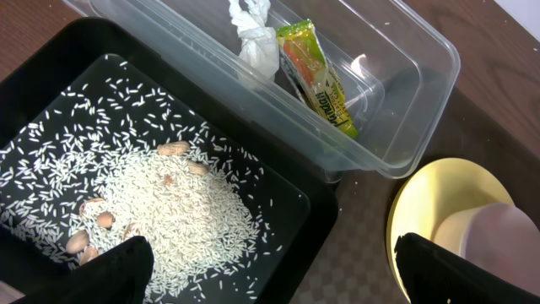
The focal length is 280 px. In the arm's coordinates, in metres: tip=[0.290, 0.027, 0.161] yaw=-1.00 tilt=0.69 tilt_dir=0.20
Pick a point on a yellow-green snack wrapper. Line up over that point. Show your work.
Yellow-green snack wrapper: pixel (312, 75)
Going straight down, the gripper lands at: (218, 220)
Error right in the image: about 0.085 m
Error up in the image: about 0.144 m
Image right, in the arm's axes = (cos(yaw), sin(yaw)) = (cos(-1.00), sin(-1.00)) = (0.540, -0.841)
Image up, in the arm's axes = (-sin(yaw), cos(yaw)) = (0.841, 0.540)
Move = error right * image right + error up * image up = 0.085 * (0.540, -0.841) + 0.144 * (0.841, 0.540) = (0.167, 0.006) m
Goal = tip + move = (0.290, 0.027) + (0.167, 0.006) = (0.457, 0.033) m
Length of the move = sqrt(0.167^2 + 0.006^2) = 0.167 m
Lined up to begin with (within 0.02 m)? 0.167 >= 0.02, so no
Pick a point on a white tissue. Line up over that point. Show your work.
White tissue: pixel (259, 53)
Going straight down, the gripper lands at: (218, 220)
Error right in the image: about 0.027 m
Error up in the image: about 0.151 m
Image right, in the arm's axes = (cos(yaw), sin(yaw)) = (cos(-1.00), sin(-1.00)) = (0.540, -0.841)
Image up, in the arm's axes = (-sin(yaw), cos(yaw)) = (0.841, 0.540)
Move = error right * image right + error up * image up = 0.027 * (0.540, -0.841) + 0.151 * (0.841, 0.540) = (0.142, 0.059) m
Goal = tip + move = (0.290, 0.027) + (0.142, 0.059) = (0.432, 0.086) m
Length of the move = sqrt(0.142^2 + 0.059^2) = 0.154 m
Lined up to begin with (within 0.02 m)? 0.154 >= 0.02, so no
